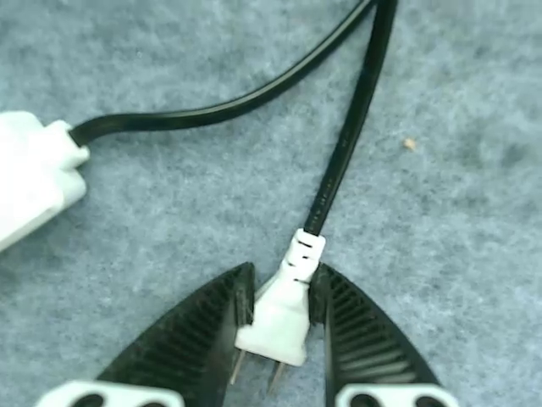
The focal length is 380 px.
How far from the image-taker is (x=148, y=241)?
11.5 cm

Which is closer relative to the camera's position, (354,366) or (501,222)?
(354,366)

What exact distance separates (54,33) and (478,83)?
0.370 feet

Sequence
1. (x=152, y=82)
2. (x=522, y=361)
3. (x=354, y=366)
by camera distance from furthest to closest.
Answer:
(x=522, y=361) > (x=152, y=82) > (x=354, y=366)

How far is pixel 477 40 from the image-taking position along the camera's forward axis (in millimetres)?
101

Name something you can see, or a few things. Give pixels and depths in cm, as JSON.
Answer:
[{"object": "plug", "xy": [279, 320], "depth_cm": 11.2}]

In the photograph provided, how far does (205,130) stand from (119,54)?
2.9 centimetres

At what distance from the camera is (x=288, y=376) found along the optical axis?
128mm

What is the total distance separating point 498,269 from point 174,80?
109 mm

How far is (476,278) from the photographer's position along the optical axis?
0.117 meters

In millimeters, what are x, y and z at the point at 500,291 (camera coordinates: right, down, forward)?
(68, 27, 118)

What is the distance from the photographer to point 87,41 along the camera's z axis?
0.100 meters

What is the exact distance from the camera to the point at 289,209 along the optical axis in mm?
112

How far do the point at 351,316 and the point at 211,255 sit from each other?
0.150 feet

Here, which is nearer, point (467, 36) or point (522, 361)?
point (467, 36)

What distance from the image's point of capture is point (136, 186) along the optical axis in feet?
0.362

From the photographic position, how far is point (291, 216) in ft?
0.371

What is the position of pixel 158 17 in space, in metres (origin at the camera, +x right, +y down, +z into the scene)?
(-0.031, -0.048, 0.099)
